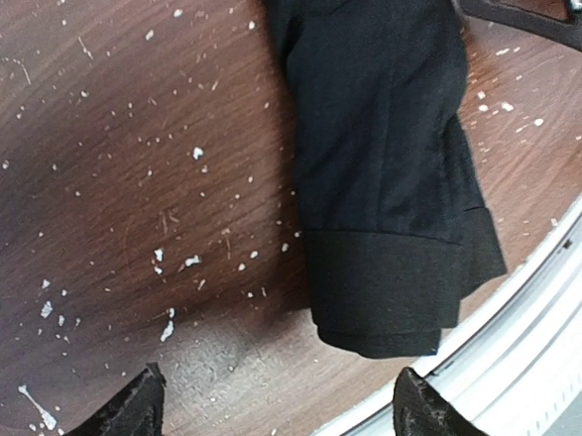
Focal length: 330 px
what's the forward distance to the black cloth at (x=402, y=243) from the fingertips along the gripper's pointing direction
In cm, please. Format: JSON

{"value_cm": 4.2}

According to the camera on the gripper, do we move up or down to point at the black cloth at (x=402, y=243)? Format: JSON

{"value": "up"}

Relative to the gripper, how far over to the left or right is the black cloth at (x=402, y=243) (cm)? Format: JSON Use signs: + is right.

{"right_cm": 4.6}

